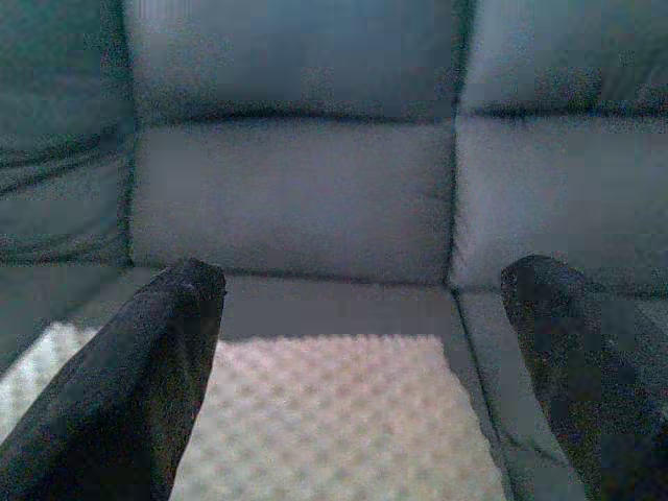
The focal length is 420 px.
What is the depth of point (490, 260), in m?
0.64
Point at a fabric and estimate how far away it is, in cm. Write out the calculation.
Location: (307, 197)
Edges: (135, 192), (448, 204)
Apparent size = √((448 - 135)² + (204 - 192)²) = 313 px
Physical size ≈ 51.8 cm
Distance = focal length × physical size / apparent size = 420 × 51.8 / 313 = 69.5 cm
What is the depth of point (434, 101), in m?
0.65
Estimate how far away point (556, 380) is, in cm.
7.8
